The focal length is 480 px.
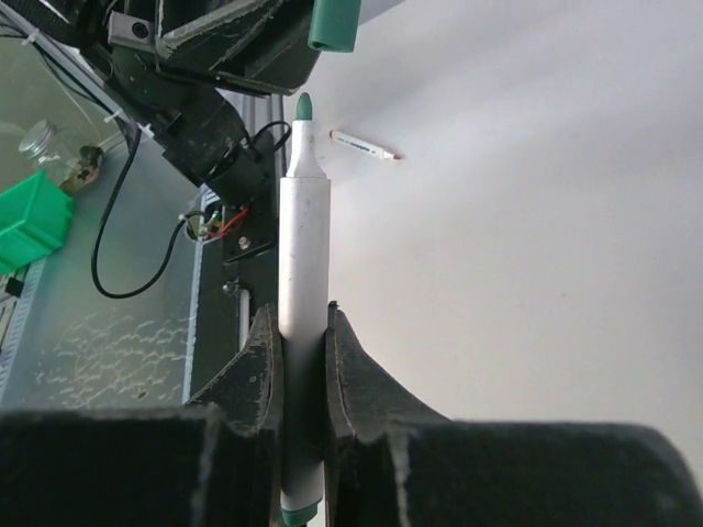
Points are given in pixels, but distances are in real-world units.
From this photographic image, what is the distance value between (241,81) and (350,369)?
134 mm

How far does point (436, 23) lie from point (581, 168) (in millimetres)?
304

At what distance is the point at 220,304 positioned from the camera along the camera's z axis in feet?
1.683

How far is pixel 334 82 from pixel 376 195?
22.8 centimetres

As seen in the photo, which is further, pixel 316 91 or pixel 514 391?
pixel 316 91

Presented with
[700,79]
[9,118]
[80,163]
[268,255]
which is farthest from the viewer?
[9,118]

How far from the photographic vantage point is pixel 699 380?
0.305 m

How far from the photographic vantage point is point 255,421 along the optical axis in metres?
0.069

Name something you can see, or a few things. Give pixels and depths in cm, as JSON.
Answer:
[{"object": "white pen", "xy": [303, 220], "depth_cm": 11.3}, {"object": "green cap", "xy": [333, 24], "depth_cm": 12.3}]

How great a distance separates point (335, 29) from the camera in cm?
12.3

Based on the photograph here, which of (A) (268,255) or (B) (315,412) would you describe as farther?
(A) (268,255)

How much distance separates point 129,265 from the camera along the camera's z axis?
630 mm

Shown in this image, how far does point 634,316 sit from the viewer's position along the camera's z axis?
0.338 m

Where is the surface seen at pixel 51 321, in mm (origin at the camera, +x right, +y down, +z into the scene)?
(-435, 84, 647)

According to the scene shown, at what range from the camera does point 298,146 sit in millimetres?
113

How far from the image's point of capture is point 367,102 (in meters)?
0.584

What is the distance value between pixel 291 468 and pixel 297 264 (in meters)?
0.048

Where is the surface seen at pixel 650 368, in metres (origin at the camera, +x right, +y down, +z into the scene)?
(0.191, 0.067, 0.319)
